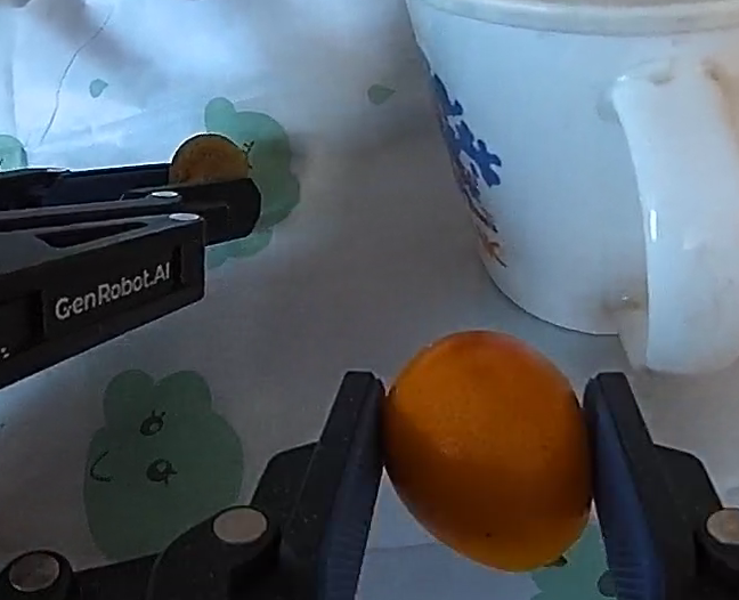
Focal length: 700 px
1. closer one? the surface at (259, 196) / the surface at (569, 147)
surface at (569, 147)
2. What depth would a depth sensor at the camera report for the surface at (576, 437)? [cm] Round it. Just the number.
10
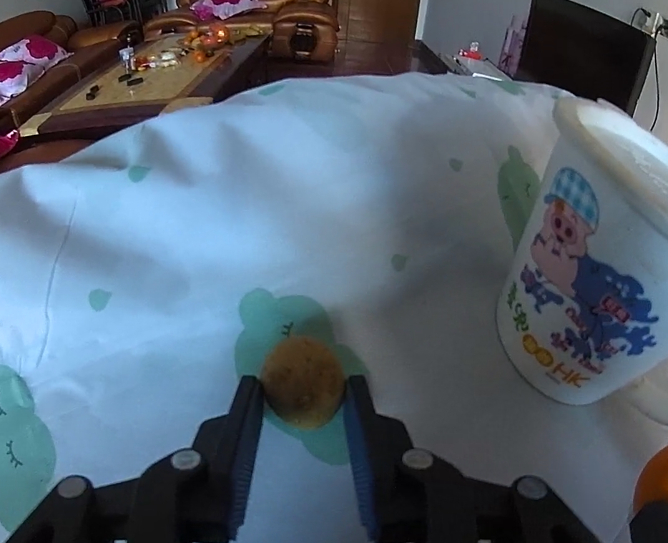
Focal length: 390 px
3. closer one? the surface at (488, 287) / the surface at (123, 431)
surface at (123, 431)
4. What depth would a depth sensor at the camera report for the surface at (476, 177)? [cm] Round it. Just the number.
18
